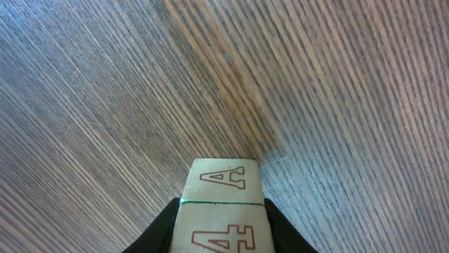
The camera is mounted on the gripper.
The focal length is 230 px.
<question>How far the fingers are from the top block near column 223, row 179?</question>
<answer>Close to 1.4 centimetres.</answer>
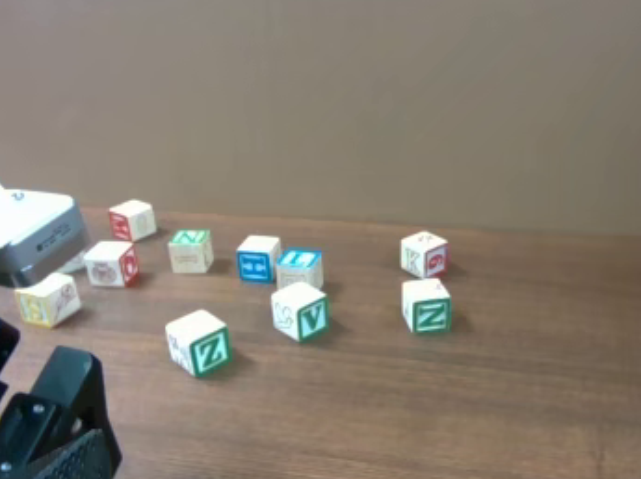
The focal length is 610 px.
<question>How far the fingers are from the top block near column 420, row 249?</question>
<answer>Close to 43.3 centimetres.</answer>
